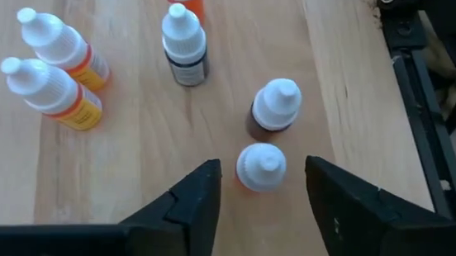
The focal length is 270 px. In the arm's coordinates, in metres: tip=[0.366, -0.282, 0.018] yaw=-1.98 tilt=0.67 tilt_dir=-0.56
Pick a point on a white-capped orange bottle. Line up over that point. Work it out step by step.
White-capped orange bottle: at (260, 167)
Where the gripper would land: (261, 165)
Offset right in the image ≈ 0.000 m
Offset up in the image ≈ 0.000 m
Image right, in the arm's axes = (cos(yaw), sin(yaw)) = (cos(-1.98), sin(-1.98)) = (-0.398, -0.917)
Image up, in the arm's axes = (-sin(yaw), cos(yaw)) = (0.917, -0.398)
Move = offset right · image right + offset up · image up = 0.000 · (-0.398, -0.917) + 0.000 · (0.917, -0.398) = (0.000, 0.000) m
New position = tip + move = (0.366, -0.282) + (0.000, 0.000) = (0.366, -0.282) m
Distance to move = √(0.000² + 0.000²) = 0.000 m
Already lined up (within 0.02 m)? 0.000 < 0.02, so yes
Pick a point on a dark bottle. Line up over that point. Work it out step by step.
Dark bottle: at (275, 106)
Where the gripper would land: (261, 165)
Offset right in the image ≈ 0.001 m
Offset up in the image ≈ 0.018 m
Image right, in the arm's axes = (cos(yaw), sin(yaw)) = (cos(-1.98), sin(-1.98)) = (-0.398, -0.917)
Image up, in the arm's axes = (-sin(yaw), cos(yaw)) = (0.917, -0.398)
Move = offset right · image right + offset up · image up = 0.001 · (-0.398, -0.917) + 0.018 · (0.917, -0.398) = (0.016, -0.008) m
New position = tip + move = (0.366, -0.282) + (0.016, -0.008) = (0.382, -0.290) m
Distance to move = √(0.016² + (-0.008)²) = 0.018 m
Already lined up (within 0.02 m)? 0.018 < 0.02, so yes
